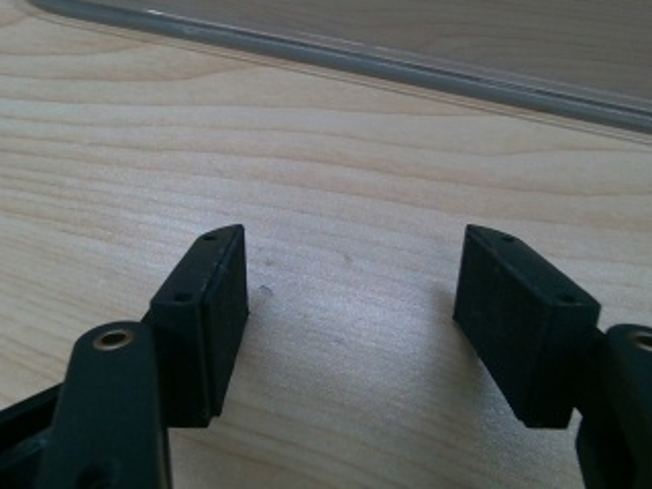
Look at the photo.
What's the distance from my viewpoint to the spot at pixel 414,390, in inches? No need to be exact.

4 inches

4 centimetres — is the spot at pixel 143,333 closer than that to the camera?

No

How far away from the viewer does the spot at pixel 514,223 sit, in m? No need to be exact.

0.12 metres

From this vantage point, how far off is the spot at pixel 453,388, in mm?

102 millimetres

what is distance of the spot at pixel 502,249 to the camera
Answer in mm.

84 millimetres

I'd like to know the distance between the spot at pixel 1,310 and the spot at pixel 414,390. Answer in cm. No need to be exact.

10 centimetres

